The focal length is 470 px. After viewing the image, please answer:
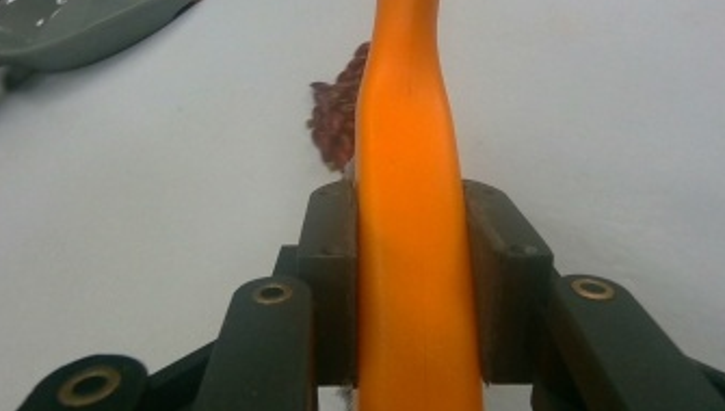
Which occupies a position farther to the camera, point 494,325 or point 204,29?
point 204,29

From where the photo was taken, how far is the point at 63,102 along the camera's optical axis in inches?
14.06

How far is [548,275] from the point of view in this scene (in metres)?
0.076

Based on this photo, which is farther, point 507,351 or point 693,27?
point 693,27

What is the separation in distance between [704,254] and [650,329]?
0.131m

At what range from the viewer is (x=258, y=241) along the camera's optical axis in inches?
8.80

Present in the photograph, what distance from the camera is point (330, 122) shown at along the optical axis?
26.0cm

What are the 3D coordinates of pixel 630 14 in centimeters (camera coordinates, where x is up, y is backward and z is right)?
(10.2, -25.0, 14.3)

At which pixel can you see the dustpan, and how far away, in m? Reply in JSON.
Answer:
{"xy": [74, 16], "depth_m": 0.443}

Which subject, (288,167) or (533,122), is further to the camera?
(288,167)

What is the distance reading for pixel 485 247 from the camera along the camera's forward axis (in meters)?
0.082

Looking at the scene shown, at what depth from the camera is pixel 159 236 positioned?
0.796ft

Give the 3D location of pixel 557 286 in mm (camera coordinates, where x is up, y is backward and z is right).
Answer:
(-13, -73, 31)

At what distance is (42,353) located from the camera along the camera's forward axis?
0.217m

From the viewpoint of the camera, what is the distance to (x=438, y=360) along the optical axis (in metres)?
0.079

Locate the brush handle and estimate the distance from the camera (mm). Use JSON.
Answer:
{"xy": [410, 234], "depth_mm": 87}

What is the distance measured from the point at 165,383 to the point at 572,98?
0.219 meters

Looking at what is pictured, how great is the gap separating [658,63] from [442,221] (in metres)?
0.200

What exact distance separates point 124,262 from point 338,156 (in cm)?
12.1
